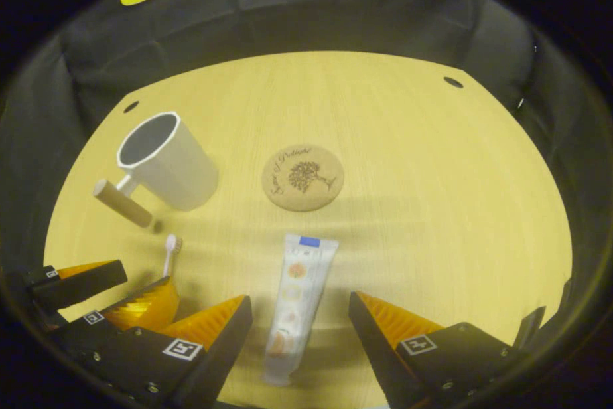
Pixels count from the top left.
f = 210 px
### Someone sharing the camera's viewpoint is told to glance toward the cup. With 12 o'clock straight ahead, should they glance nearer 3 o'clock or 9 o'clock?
9 o'clock

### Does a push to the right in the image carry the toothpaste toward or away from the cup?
away from

